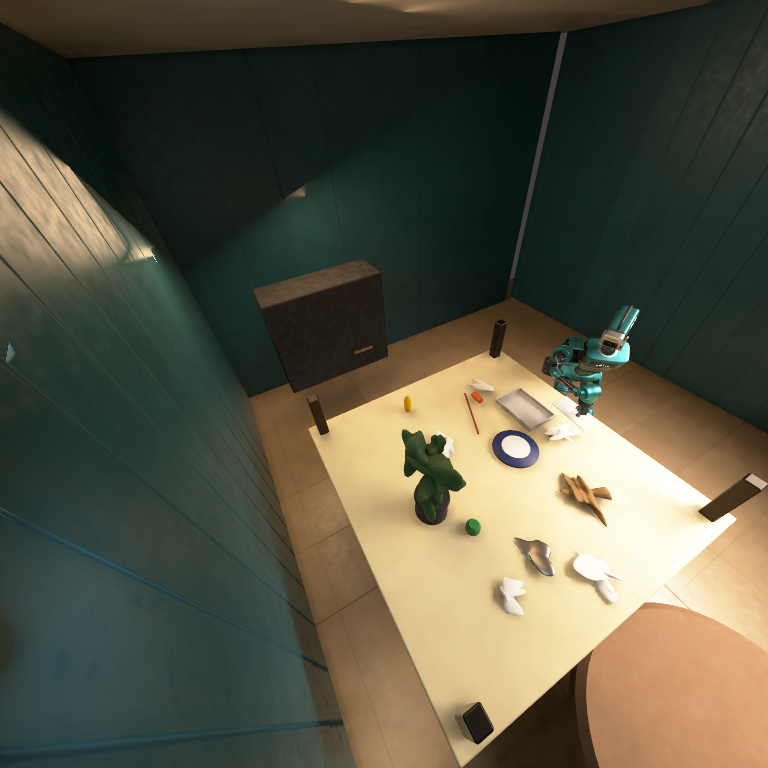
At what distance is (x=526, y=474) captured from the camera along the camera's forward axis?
159.0 cm

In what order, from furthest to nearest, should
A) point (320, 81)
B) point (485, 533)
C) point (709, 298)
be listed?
point (709, 298) > point (320, 81) > point (485, 533)

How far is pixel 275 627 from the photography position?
1.164 meters

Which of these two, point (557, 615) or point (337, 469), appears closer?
point (557, 615)

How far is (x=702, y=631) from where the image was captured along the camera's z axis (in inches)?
52.76

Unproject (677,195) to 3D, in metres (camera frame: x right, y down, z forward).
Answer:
(2.375, -1.525, 2.520)

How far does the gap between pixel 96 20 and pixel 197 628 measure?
74.58 inches

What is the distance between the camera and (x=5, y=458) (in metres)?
0.408

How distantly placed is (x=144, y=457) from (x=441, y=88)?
326.6 cm

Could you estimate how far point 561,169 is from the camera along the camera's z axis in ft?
10.611

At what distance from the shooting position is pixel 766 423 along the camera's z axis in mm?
2557

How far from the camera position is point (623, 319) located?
5.449ft

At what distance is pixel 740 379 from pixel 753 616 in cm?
182.6

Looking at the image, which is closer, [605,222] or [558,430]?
[558,430]

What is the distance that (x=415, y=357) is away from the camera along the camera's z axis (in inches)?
143.78

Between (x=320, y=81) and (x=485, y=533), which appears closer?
(x=485, y=533)

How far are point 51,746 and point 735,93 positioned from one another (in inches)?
156.14

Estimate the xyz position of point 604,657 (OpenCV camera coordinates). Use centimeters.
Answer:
(92.4, 114.6, 130.5)

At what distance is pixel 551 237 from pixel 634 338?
1.442 metres

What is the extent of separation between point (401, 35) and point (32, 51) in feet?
6.415

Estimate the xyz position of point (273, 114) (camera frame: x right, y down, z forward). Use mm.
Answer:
(-753, -1837, 2123)

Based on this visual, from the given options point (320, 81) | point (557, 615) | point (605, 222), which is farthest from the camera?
point (605, 222)

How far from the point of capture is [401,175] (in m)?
2.753
